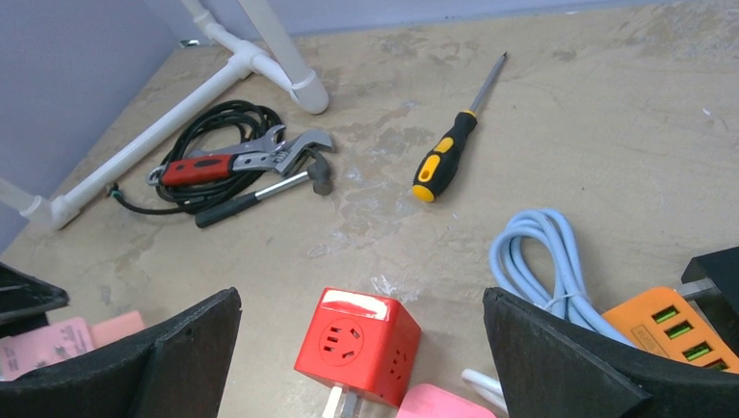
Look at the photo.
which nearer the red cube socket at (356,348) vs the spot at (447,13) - the red cube socket at (356,348)
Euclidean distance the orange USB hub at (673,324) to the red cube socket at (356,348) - 17.6 cm
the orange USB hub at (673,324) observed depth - 21.8 cm
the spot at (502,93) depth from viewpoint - 41.5 cm
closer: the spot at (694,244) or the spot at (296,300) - the spot at (694,244)
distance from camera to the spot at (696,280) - 24.5 cm
